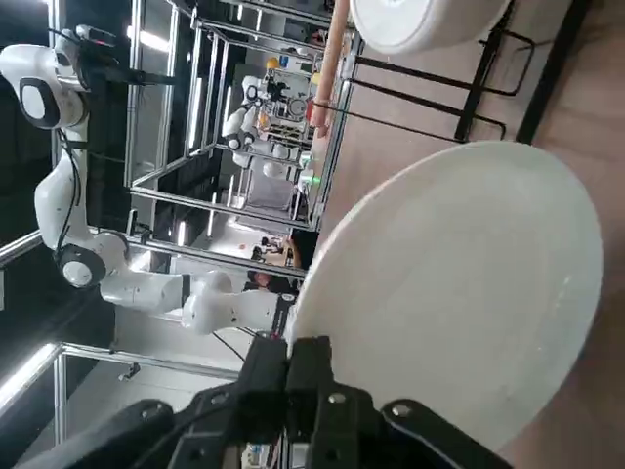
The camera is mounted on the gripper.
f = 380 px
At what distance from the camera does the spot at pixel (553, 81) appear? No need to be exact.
Estimated at 29 centimetres.
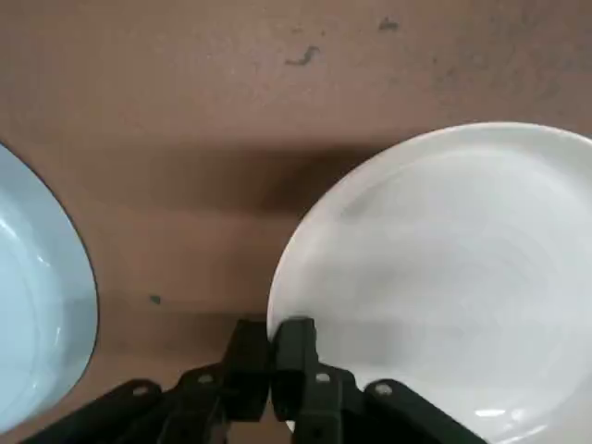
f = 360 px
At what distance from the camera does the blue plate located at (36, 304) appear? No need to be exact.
Estimated at 16 centimetres.
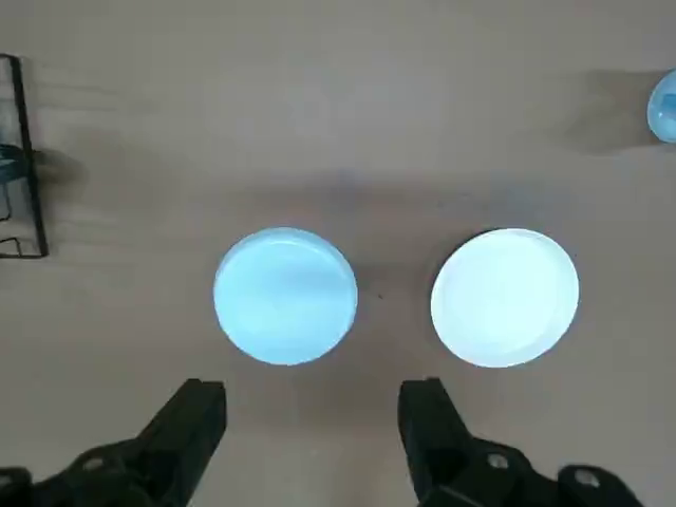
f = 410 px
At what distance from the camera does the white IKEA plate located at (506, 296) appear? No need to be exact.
Estimated at 52 centimetres.
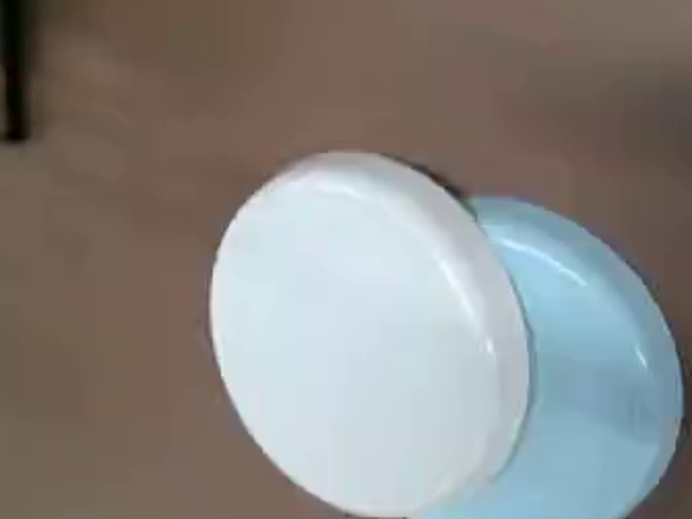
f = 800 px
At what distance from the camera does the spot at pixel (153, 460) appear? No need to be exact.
Estimated at 51 centimetres.
